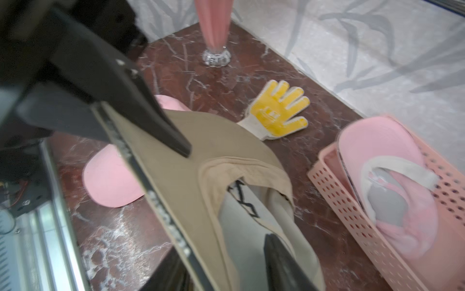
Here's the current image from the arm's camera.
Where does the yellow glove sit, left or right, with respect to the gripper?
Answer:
right
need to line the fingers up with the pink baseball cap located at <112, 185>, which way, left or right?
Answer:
left
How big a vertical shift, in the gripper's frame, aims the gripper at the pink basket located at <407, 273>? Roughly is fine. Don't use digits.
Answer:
down eighteen centimetres
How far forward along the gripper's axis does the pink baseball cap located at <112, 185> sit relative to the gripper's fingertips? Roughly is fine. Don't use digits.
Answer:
twenty-one centimetres
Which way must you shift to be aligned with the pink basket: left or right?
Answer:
right
